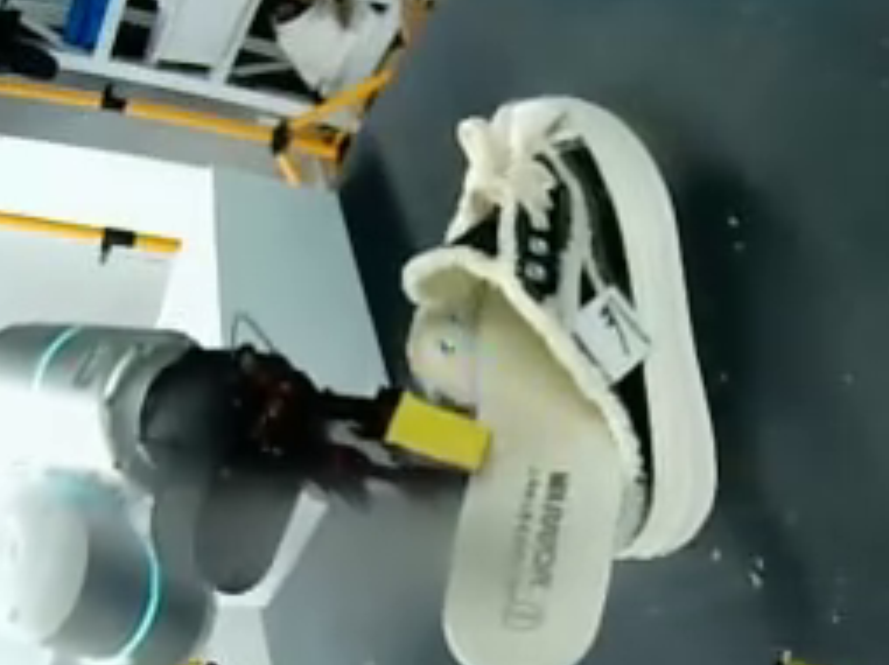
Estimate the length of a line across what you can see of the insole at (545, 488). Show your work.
Actual size: about 6.2 cm
Edges: (467, 490), (621, 487)
Size in the image = sqrt((621 - 467)^2 + (490 - 487)^2) = 154 px
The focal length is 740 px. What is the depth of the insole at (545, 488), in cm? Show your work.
Distance from the camera = focal length * actual size / size in the image = 740 * 6.2 / 154 = 29.8 cm
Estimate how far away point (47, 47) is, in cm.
182.5
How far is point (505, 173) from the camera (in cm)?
34.8
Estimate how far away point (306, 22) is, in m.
2.24
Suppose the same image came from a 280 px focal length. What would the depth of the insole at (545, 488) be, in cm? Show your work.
Distance from the camera = focal length * actual size / size in the image = 280 * 6.2 / 154 = 11.3 cm
